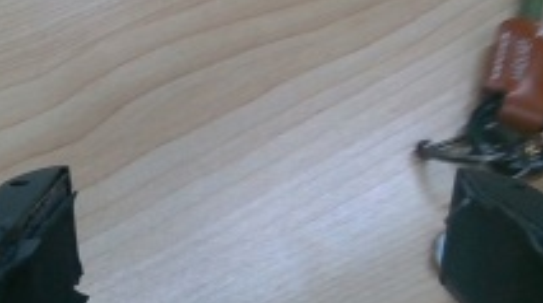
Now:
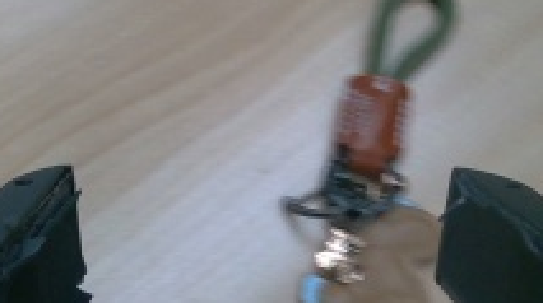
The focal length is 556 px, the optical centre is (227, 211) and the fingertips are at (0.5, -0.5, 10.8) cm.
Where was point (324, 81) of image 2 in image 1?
[476, 21]
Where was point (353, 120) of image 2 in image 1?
[509, 66]
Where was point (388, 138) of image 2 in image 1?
out of view
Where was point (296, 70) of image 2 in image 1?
[443, 6]
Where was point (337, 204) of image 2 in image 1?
[484, 155]
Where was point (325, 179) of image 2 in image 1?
[470, 126]
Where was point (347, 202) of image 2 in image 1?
[495, 154]
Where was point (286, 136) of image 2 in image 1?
[426, 75]
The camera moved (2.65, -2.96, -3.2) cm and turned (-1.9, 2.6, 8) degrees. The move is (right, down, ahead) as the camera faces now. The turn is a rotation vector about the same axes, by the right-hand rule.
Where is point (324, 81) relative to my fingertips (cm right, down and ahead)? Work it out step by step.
Match in image 1: (476, 21)
Lens distortion: small
With the camera's turn undone = (476, 21) rotated by (1.9, -2.6, -8) degrees = (420, -27)
Disparity in y = -27 - 81 = -108 px
Pixels from centre = -27 - 211 = -238 px
Depth = (focal length · move down - pixels from centre · move ahead) / disparity = (556 · (-2.96) - (-238) · (-3.2)) / (-108) = (-1645.76 - 761.6) / (-108) = -2407.36 / (-108) = 22.3 cm
Right of the camera = (x - centre x) · depth / focal length = (324 - 227) · 22.3 / 556 = 3.9 cm
Down from the camera = (y - centre y) · depth / focal length = (81 - 211) · 22.3 / 556 = -5.2 cm
From the fingertips = (right, down, depth) - fingertips = (3.9, -5.2, 22.3) - (0.5, -0.5, 10.8) = (3.4, -4.7, 11.5) cm
Would closing now pinch that exact spot? no
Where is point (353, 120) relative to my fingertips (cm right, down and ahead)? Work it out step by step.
Match in image 1: (509, 66)
Lens distortion: small
With the camera's turn undone = (509, 66) rotated by (1.9, -2.6, -8) degrees = (457, 14)
Disparity in y = 14 - 120 = -106 px
Pixels from centre = 14 - 211 = -197 px
Depth = (focal length · move down - pixels from centre · move ahead) / disparity = (556 · (-2.96) - (-197) · (-3.2)) / (-106) = (-1645.76 - 630.4) / (-106) = -2276.16 / (-106) = 21.5 cm
Right of the camera = (x - centre x) · depth / focal length = (353 - 227) · 21.5 / 556 = 4.9 cm
Down from the camera = (y - centre y) · depth / focal length = (120 - 211) · 21.5 / 556 = -3.5 cm
From the fingertips = (right, down, depth) - fingertips = (4.9, -3.5, 21.5) - (0.5, -0.5, 10.8) = (4.4, -3.0, 10.7) cm
Would closing now pinch that exact spot? no
